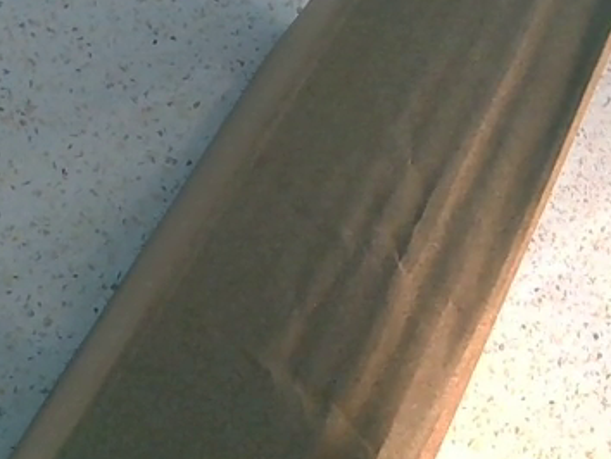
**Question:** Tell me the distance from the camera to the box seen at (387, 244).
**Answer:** Looks like 4.6 in.

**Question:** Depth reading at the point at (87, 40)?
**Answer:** Roughly 10.9 in.

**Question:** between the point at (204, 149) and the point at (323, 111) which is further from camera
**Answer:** The point at (204, 149) is further.

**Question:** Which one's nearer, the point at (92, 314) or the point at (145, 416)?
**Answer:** That would be the point at (145, 416).

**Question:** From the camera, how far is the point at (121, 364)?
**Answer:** Roughly 4.1 in.

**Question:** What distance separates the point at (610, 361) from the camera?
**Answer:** About 14.3 in from the camera.

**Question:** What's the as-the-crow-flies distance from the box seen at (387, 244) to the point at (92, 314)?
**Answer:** Looks like 6.8 in.

